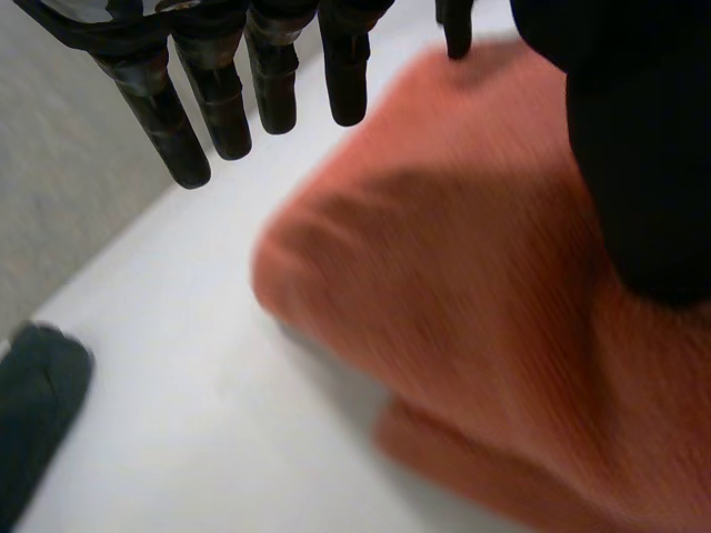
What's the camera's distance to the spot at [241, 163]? Its depth is about 0.523m.
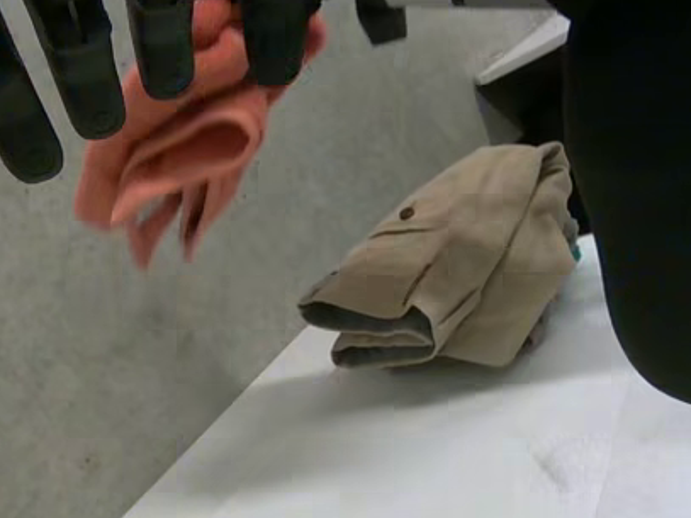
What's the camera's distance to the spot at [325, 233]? Its depth is about 1.163m.
